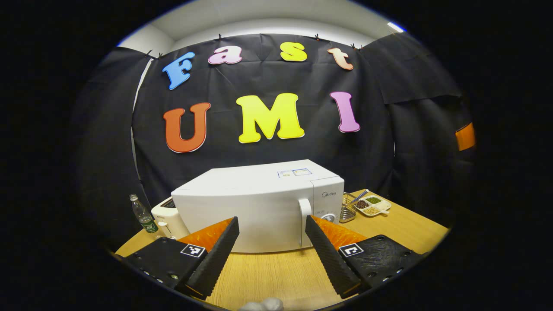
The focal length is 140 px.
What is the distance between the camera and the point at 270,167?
43.3cm

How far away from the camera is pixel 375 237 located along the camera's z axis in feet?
0.214

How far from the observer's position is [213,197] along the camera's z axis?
0.801 feet

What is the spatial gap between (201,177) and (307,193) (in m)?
0.302

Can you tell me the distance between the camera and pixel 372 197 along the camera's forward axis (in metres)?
0.472

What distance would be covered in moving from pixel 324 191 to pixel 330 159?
495 millimetres

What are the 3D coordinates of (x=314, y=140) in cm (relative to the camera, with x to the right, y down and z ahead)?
(20.9, -9.7, 69.0)

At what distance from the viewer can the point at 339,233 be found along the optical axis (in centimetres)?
9.6

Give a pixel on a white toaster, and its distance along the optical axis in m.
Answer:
(166, 218), 0.256 m

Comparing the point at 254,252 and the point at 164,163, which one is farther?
the point at 164,163

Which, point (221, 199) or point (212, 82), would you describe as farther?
point (212, 82)

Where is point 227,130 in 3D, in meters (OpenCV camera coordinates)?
(-0.230, -0.151, 0.645)

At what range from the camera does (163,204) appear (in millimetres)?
317

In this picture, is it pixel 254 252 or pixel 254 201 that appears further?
pixel 254 252

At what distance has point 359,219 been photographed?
0.375 metres

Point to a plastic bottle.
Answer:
(143, 214)

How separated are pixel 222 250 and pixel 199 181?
284mm

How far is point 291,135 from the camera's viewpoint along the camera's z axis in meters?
0.685

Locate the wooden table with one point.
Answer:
(268, 276)

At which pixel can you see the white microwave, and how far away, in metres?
(254,207), 0.250 metres

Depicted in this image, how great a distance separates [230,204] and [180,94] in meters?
0.763
